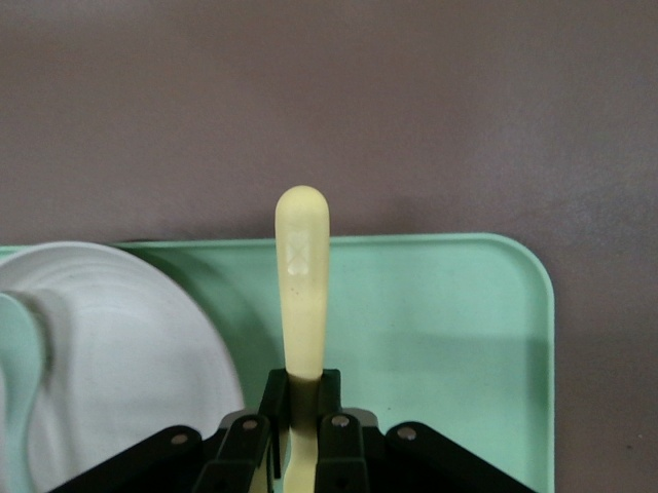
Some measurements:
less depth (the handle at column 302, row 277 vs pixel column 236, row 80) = handle at column 302, row 277
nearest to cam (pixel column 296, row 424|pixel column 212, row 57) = pixel column 296, row 424
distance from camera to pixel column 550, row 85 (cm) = 19.9
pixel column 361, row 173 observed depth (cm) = 21.7
